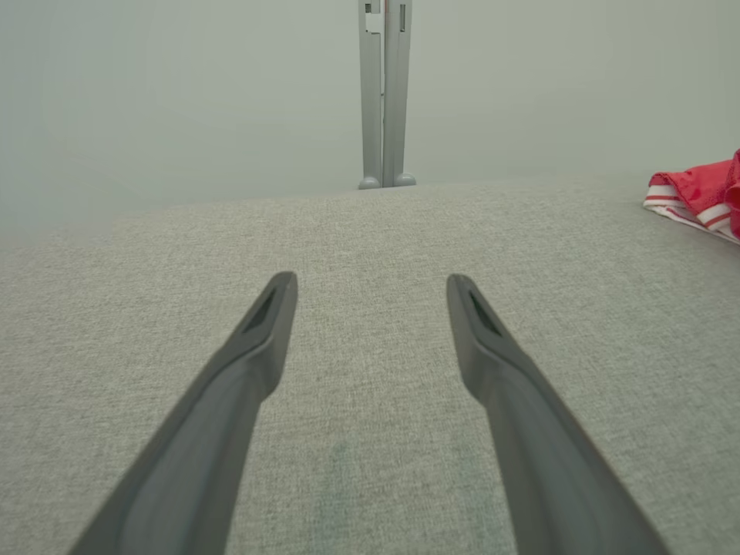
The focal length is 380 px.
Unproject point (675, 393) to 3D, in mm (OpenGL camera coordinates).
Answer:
(135, -51, -166)

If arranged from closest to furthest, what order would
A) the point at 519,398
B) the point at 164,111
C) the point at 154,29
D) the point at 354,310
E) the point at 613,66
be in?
the point at 519,398
the point at 354,310
the point at 154,29
the point at 164,111
the point at 613,66

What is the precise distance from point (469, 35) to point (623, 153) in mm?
412

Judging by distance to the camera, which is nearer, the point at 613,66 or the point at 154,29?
the point at 154,29

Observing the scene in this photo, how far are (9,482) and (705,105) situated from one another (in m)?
1.060

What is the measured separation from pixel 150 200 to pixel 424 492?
0.651m

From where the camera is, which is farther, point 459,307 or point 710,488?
point 710,488

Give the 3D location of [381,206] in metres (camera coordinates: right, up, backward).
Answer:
(0.010, 0.060, -0.315)

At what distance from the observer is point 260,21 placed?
0.499m

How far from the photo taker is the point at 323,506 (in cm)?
13.4

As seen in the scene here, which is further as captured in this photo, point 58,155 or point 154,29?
point 58,155

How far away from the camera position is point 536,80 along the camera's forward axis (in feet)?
2.025

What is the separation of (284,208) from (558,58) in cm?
56.2

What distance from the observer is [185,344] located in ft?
0.628

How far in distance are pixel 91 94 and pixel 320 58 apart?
0.336 metres

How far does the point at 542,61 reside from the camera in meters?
0.599

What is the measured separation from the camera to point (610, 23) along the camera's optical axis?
22.91 inches

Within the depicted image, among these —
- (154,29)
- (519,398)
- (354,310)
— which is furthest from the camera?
(154,29)

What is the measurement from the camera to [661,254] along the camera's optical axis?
0.808 feet

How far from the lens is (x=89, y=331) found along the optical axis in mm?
201

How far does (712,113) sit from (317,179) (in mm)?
785

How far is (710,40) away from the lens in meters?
0.626

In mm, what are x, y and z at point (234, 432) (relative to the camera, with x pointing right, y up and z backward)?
(-24, -28, -67)
